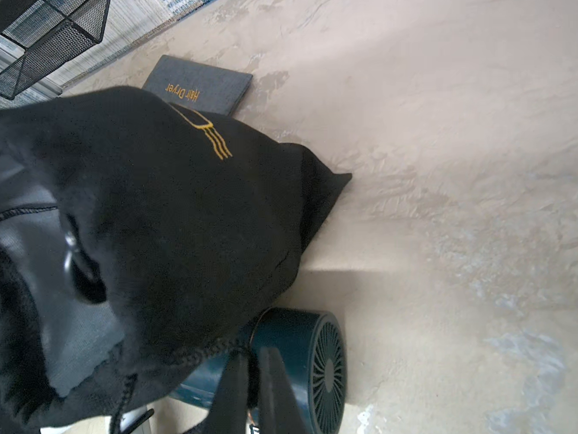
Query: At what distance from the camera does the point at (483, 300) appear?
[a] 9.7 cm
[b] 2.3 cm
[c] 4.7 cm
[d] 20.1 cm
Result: [d]
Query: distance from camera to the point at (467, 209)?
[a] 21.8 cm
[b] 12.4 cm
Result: [a]
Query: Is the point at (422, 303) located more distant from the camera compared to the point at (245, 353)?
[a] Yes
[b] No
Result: [a]
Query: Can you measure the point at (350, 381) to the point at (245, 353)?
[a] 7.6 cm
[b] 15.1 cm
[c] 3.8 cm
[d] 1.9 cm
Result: [b]
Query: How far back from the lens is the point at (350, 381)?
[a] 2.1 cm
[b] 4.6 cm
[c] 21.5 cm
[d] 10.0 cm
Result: [c]
